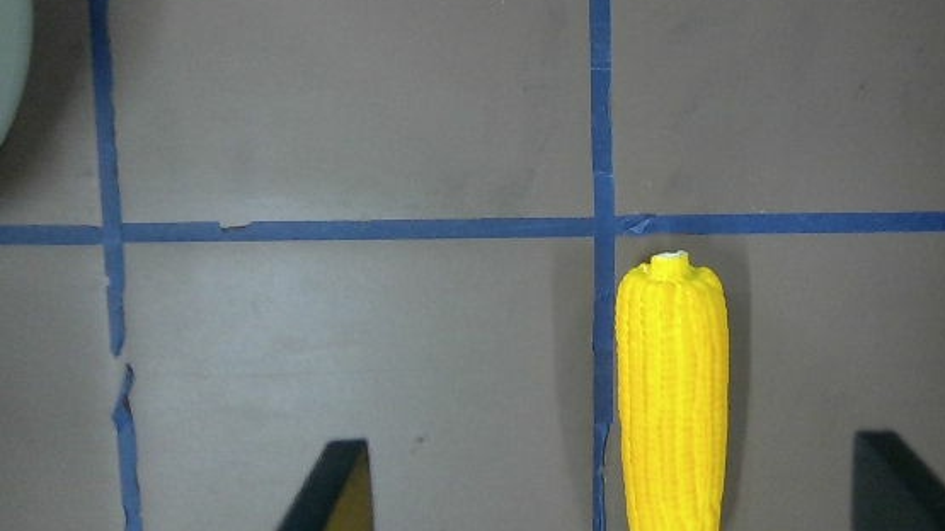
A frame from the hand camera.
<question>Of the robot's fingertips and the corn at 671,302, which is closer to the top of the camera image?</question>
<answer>the corn at 671,302</answer>
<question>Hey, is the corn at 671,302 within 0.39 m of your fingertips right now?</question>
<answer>yes</answer>
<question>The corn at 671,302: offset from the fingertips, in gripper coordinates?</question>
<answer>right: 0.040 m, down: 0.020 m, forward: 0.184 m</answer>
